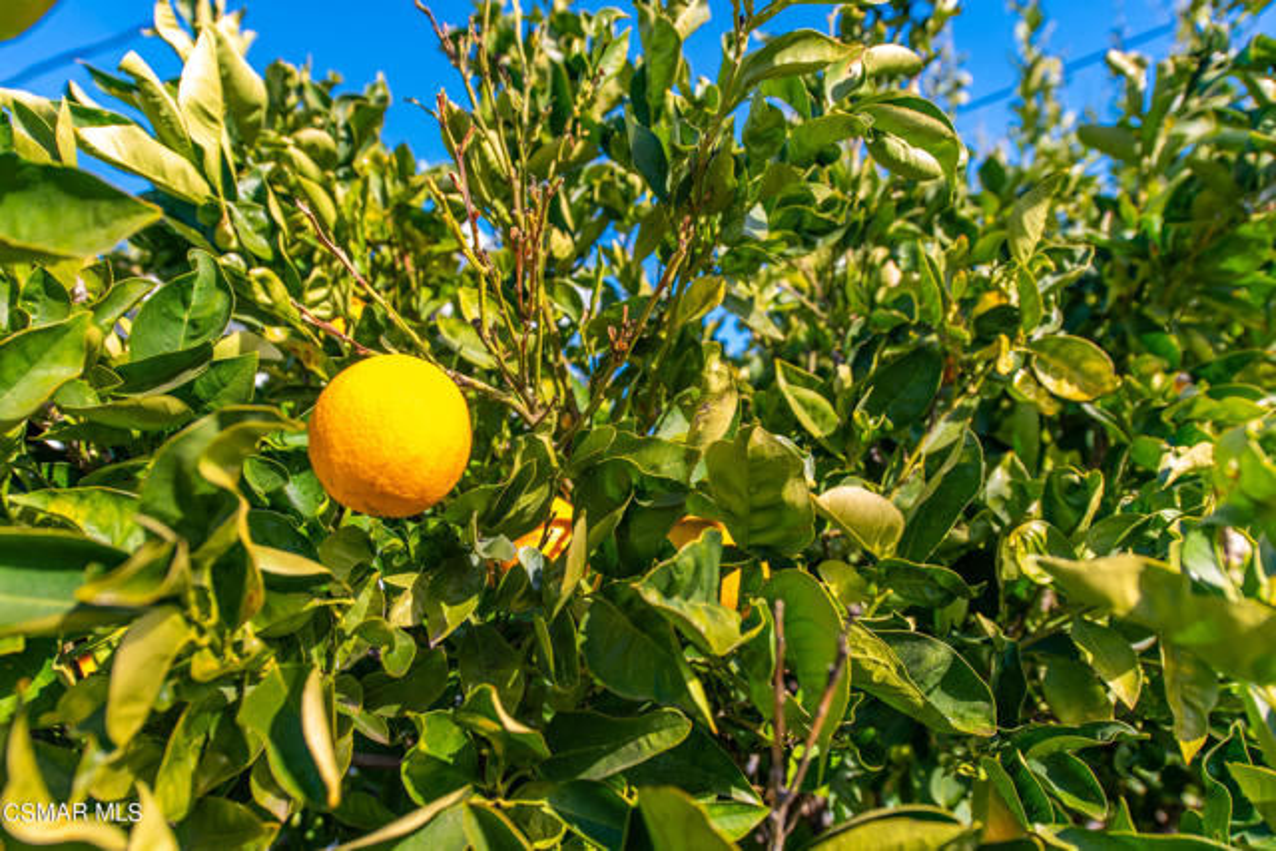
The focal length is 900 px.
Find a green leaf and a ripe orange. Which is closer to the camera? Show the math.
Green leaf: at (204, 100), depth ≈ 50.5 cm
Ripe orange: at (389, 435), depth ≈ 37.5 cm
Depths: 37.5 < 50.5
Answer: ripe orange
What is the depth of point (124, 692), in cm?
27.4
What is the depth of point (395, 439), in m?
0.376
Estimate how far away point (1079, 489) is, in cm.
47.0
